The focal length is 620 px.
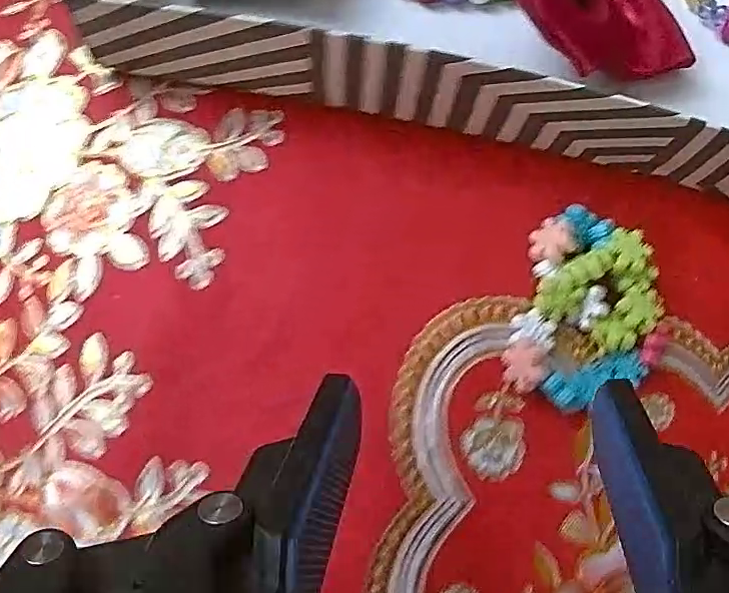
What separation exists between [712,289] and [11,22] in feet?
0.87

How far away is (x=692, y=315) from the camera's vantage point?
0.17 meters

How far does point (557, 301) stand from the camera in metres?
0.16

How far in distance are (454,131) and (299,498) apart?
0.419ft

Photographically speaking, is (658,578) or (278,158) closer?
(658,578)

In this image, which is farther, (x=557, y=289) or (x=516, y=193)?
(x=516, y=193)

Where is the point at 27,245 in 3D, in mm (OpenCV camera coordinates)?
(-104, -13, 168)

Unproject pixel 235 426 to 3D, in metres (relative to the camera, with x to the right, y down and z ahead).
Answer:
(-0.034, 0.034, 0.157)

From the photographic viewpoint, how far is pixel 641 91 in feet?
0.61

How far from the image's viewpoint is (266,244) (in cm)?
17.0

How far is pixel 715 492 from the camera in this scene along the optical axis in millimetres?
79

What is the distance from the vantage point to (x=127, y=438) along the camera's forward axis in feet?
0.51

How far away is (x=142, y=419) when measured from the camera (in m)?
0.16

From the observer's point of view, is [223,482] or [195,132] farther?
[195,132]

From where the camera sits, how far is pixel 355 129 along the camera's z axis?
7.11 inches

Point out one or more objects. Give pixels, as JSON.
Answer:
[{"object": "beaded bracelet", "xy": [587, 310]}]

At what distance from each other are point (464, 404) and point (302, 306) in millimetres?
50

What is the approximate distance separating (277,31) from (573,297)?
104 mm
